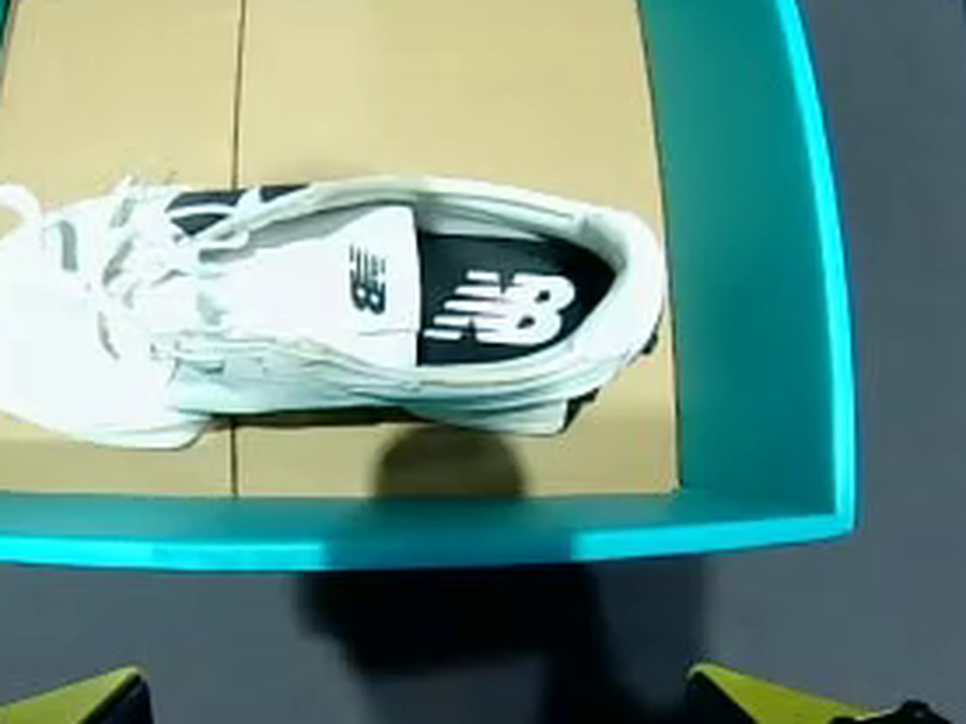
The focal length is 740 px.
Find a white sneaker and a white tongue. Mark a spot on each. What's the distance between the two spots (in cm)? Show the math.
White sneaker: pixel (134, 313), depth ≈ 23.7 cm
White tongue: pixel (327, 278), depth ≈ 24.0 cm
Difference across the image ≈ 6.7 cm
Depth difference = 24.0 - 23.7 = 0.3 cm
Distance = √(difference across the image² + depth difference²) = √(6.7² + 0.3²) = 6.7 cm
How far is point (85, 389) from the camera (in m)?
0.265
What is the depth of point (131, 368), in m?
0.256
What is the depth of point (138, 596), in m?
0.334
